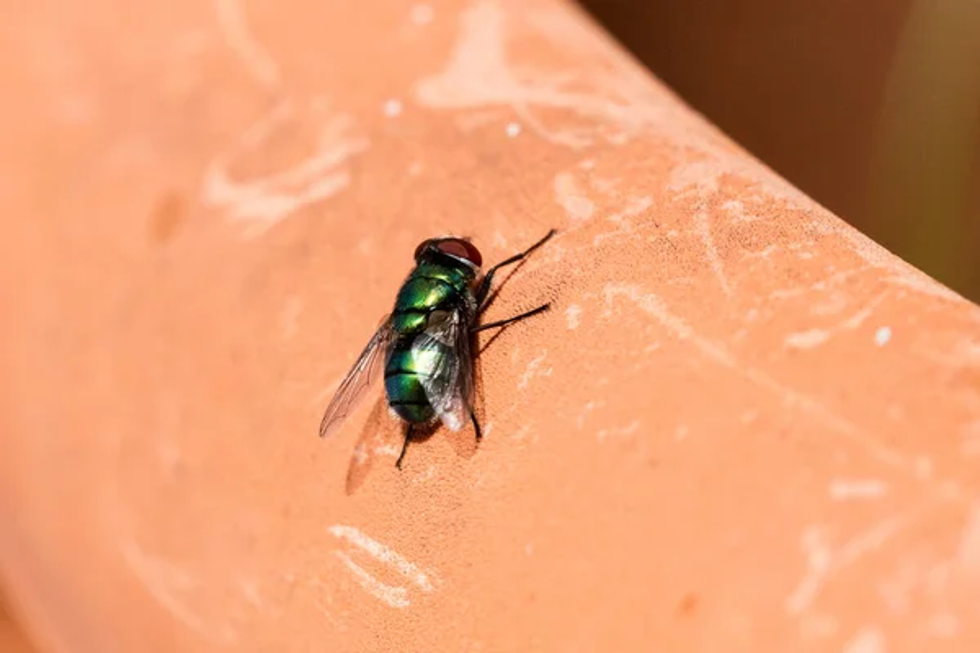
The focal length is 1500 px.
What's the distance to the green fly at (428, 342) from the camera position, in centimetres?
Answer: 7.1
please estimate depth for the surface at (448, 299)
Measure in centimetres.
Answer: 7.0
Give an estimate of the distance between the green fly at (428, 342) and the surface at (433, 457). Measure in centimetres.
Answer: 0.6
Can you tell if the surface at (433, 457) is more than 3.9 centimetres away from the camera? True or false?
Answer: True.
